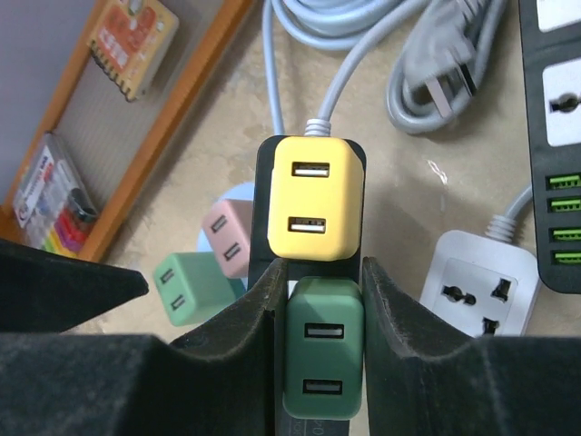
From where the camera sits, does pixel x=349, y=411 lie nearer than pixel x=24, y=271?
Yes.
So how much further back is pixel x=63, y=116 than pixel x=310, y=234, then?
33.2 centimetres.
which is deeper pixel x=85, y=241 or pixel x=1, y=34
Pixel x=1, y=34.
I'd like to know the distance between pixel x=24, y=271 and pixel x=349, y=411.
18.7 centimetres.
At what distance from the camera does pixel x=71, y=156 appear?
43.8 centimetres.
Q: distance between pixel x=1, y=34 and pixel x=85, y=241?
25.9 centimetres.
